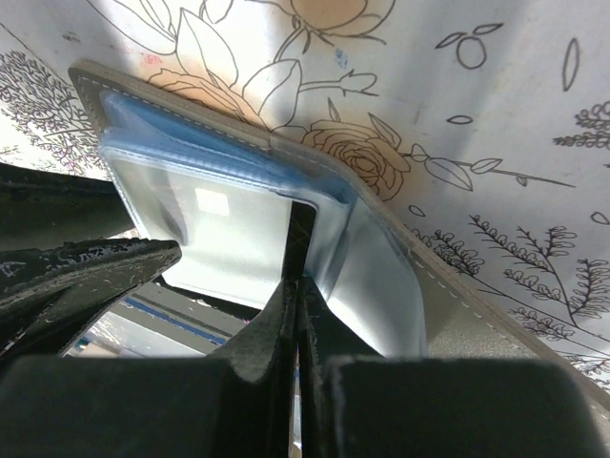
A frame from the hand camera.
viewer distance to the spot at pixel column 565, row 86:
6.6 cm
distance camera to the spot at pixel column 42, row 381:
3.3 cm
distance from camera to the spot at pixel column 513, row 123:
7.4 cm
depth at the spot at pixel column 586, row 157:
7.4 cm
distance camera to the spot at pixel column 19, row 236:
11.4 cm
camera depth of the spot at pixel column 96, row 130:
12.6 cm
